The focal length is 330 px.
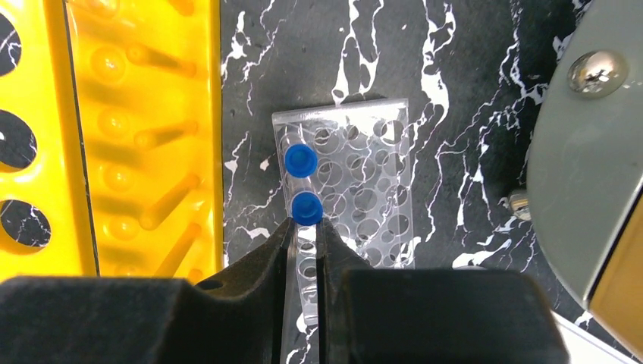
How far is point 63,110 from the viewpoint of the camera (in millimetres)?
112

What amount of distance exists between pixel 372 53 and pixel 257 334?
185mm

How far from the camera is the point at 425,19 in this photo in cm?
20.2

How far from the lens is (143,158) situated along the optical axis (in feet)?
0.626

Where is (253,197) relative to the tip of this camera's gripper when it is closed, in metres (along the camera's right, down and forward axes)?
(-0.038, -0.009, 0.070)

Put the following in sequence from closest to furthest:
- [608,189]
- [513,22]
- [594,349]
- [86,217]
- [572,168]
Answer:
[86,217]
[608,189]
[572,168]
[513,22]
[594,349]

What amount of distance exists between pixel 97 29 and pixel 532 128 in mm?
275

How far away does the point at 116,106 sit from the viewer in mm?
182

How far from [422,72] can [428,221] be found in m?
0.103

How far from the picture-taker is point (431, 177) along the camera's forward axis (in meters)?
0.230

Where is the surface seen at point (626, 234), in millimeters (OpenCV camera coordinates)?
(134, 22, 143)

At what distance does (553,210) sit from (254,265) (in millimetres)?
172

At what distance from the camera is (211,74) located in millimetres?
186

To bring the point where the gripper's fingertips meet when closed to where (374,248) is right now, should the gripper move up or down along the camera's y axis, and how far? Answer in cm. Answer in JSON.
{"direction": "down", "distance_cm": 2.7}

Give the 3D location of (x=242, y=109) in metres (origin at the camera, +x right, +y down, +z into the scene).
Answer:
(-0.050, -0.047, 0.204)

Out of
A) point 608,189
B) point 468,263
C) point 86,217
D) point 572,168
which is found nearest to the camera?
point 86,217

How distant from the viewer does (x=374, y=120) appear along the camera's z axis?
209 mm

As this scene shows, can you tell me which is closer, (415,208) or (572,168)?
(572,168)

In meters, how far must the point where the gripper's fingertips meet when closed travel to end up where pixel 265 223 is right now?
0.082

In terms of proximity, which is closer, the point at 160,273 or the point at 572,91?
the point at 160,273

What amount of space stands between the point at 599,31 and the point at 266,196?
0.210 metres

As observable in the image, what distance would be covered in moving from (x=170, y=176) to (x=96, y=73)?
66mm

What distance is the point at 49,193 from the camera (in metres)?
0.117

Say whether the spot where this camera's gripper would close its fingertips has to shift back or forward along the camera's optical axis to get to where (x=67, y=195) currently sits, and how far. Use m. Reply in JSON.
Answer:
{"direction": "back", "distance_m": 0.031}

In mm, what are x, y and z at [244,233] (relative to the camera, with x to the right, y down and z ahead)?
(-53, 33, 225)

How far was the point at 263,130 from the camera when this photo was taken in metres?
0.209

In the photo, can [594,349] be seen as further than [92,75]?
Yes
